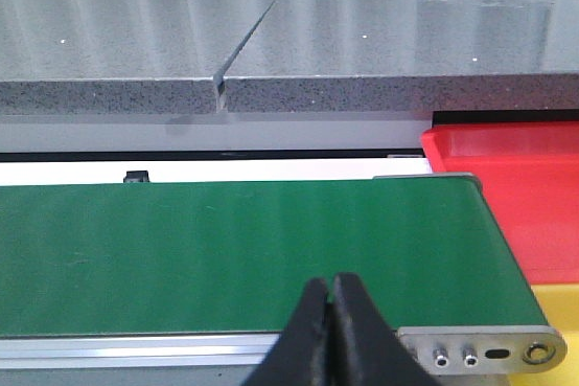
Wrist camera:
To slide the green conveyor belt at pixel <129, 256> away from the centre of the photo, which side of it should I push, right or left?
right
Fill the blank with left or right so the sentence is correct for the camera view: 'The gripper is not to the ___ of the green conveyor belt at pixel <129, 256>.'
left
